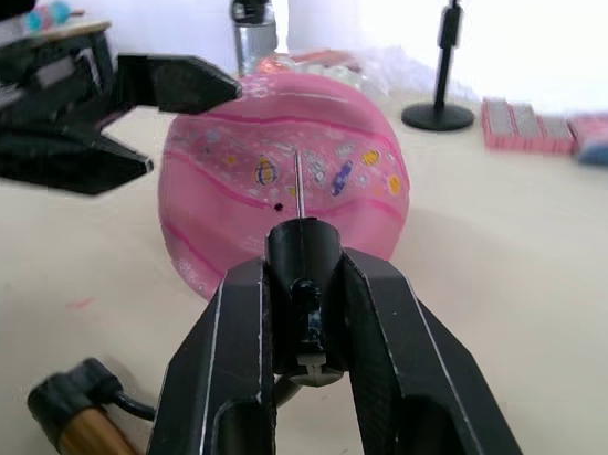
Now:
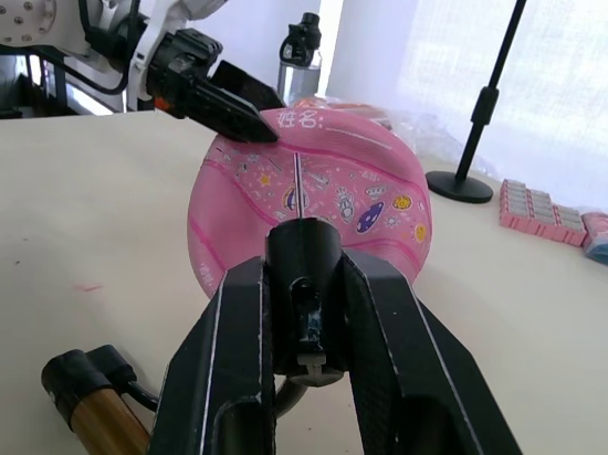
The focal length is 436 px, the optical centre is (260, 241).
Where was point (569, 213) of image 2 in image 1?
[554, 120]
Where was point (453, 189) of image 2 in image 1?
[434, 120]
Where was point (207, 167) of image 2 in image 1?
[168, 159]
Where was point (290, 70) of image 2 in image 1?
[244, 30]
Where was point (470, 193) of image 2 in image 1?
[451, 122]
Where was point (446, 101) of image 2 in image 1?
[411, 28]
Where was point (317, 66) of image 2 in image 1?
[272, 20]
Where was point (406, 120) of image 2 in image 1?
[372, 59]
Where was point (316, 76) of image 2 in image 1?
[273, 31]
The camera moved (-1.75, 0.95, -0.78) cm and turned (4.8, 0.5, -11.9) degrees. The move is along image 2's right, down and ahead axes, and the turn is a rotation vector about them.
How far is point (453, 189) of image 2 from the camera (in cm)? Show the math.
Same point in image 1: (434, 120)
Lens distortion: small
Without the rotation = (434, 120) rotated by (-4.8, -0.5, 11.9) degrees = (444, 196)
Disparity in x = 444 − 453 = -9 px, too small to triangulate
Depth by eye ≈ 60.0 cm
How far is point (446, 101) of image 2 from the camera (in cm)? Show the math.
Same point in image 1: (411, 28)
Lens distortion: small
Without the rotation = (411, 28) rotated by (-4.8, -0.5, 11.9) degrees = (437, 105)
Disparity in x = 437 − 446 = -9 px, too small to triangulate
Depth by eye ≈ 77.3 cm
